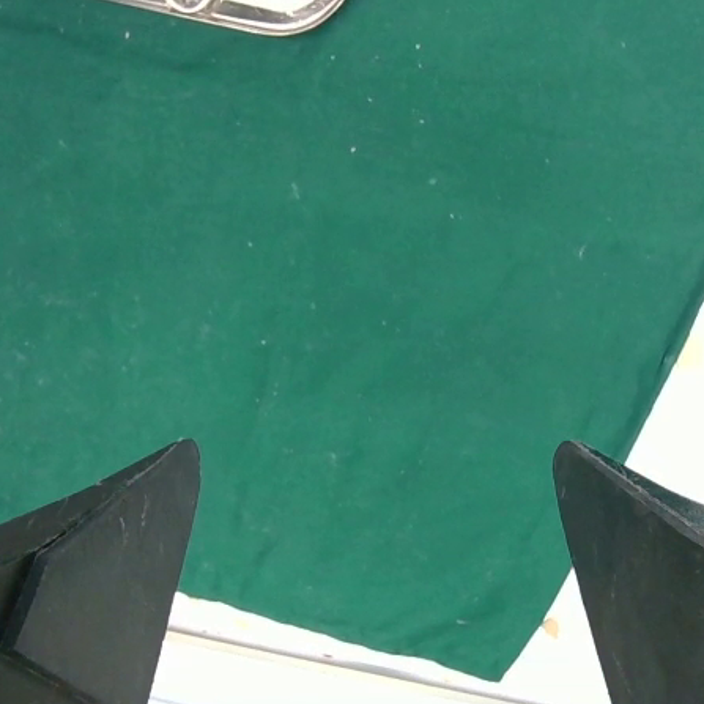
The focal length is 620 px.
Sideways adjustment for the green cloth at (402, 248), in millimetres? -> 11 millimetres right, more or less.
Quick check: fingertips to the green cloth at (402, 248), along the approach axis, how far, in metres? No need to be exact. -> About 0.14 metres along the axis.
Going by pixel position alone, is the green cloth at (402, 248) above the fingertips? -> Yes.
